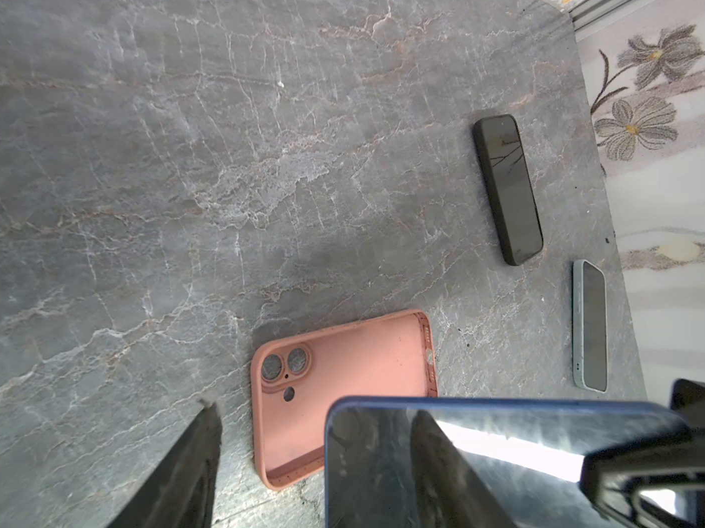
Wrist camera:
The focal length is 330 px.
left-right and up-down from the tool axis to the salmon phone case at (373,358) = Right 4.3 cm, then down 9.5 cm.
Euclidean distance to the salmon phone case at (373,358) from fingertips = 15.5 cm.
